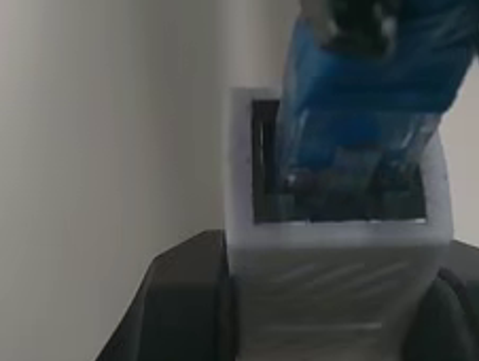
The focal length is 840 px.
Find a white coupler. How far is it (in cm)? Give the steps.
Position in the image: (338, 238)
Opposite edges: (225, 231), (452, 231)
Apparent span = 452 - 225 = 227 px
Real span ~ 2.0 cm
Distance from the camera = focal length * real span / apparent span = 840 * 2.0 / 227 = 7.4 cm
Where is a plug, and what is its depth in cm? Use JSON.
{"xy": [363, 126], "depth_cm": 6.8}
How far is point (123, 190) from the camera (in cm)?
11.4
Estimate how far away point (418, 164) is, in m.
0.077
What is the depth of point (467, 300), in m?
0.076
